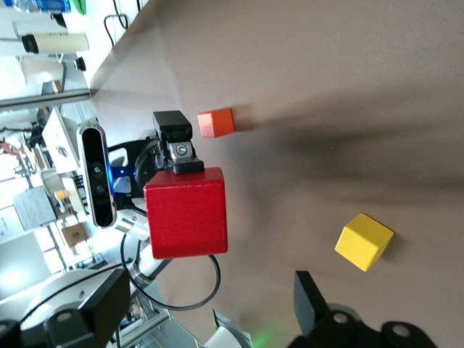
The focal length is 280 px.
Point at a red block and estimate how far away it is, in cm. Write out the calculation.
Pixel: (185, 203)
Opposite edges: (183, 175), (189, 255)
Size in the image = sqrt((189 - 183)^2 + (255 - 175)^2) = 80 px
Real size ≈ 7.1 cm
Depth = focal length * real size / size in the image = 280 * 7.1 / 80 = 24.9 cm
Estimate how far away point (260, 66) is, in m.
0.460
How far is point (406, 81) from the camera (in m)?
0.309
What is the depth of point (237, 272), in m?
0.739
